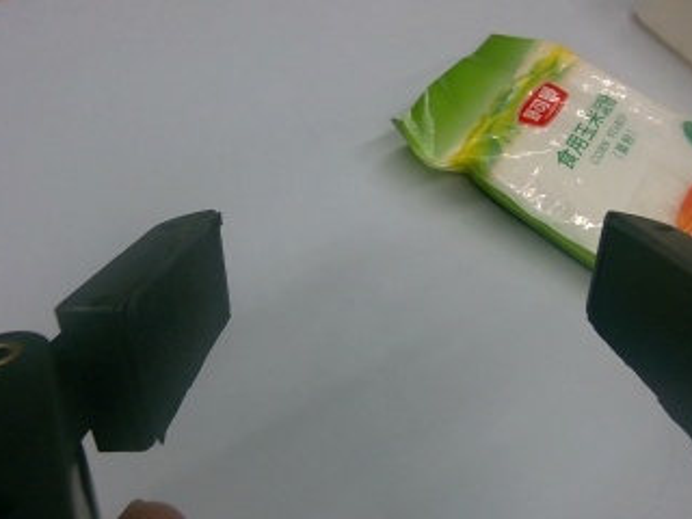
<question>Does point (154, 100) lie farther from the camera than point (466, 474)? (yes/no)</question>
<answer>Yes</answer>
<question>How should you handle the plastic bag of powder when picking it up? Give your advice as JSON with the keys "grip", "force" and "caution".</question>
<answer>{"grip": "close the jaws around the body of the bag rather than just its crimped end", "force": "gentle but firm", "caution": "avoid piercing or squeezing the bag hard, as the powder could spill and the contents may shift"}</answer>
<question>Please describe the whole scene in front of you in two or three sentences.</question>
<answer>I'm looking down at a plain, pale surface with my two dark gripper jaws open at the left and right. Towards the upper right lies a shiny green and white plastic packet of corn starch with a red logo and Chinese writing. Part of a pale object shows in the top right corner, and a bit of something brownish pokes in at the bottom edge.</answer>
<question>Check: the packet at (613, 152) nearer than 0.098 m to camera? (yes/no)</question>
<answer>No</answer>
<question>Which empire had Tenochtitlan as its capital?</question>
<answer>The Aztec Empire</answer>
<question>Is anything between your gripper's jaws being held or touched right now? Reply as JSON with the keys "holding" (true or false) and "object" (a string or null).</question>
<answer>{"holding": false, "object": null}</answer>
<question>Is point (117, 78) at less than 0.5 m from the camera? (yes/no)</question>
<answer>Yes</answer>
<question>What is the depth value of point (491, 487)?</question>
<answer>Approx. 0.181 m</answer>
